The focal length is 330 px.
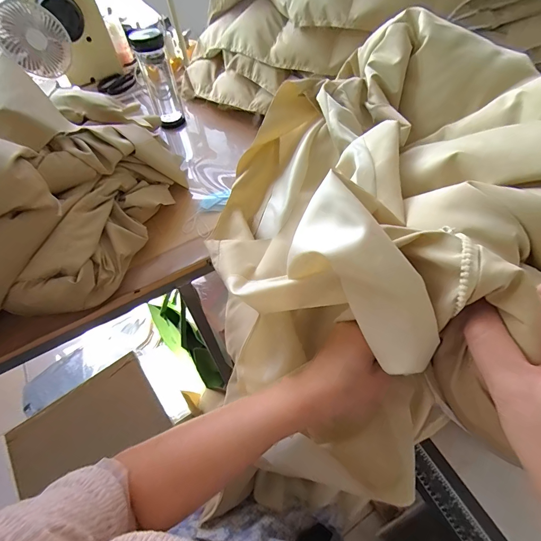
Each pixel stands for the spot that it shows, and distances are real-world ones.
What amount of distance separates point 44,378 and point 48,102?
1125 millimetres

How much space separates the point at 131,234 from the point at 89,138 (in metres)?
0.16

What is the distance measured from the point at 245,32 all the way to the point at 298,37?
137 millimetres

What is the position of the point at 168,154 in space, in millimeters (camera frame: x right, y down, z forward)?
(-191, -218, 612)

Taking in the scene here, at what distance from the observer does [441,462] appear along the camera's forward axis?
13.45 inches

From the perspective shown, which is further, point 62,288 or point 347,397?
point 62,288

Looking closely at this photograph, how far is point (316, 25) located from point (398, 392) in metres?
0.64

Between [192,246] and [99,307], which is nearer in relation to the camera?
[99,307]

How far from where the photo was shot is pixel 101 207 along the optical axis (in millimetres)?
492

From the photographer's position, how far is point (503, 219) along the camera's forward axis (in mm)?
235

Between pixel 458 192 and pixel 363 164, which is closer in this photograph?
pixel 458 192

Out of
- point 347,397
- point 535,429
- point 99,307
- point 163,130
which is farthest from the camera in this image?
point 163,130

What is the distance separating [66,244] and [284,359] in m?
0.33

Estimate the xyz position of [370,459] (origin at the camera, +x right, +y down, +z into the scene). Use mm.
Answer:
(103, 195, 337)

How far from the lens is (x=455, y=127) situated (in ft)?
1.23

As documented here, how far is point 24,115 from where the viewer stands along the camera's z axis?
0.43 meters

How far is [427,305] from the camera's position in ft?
0.60

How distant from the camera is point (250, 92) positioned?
71.6cm

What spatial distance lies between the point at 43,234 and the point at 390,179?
1.412 ft

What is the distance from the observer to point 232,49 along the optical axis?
2.332ft

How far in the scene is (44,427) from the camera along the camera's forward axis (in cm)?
67.4

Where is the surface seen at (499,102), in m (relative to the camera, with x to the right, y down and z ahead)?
(0.248, -0.181, 0.353)

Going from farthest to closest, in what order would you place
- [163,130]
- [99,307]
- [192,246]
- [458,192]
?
[163,130]
[192,246]
[99,307]
[458,192]
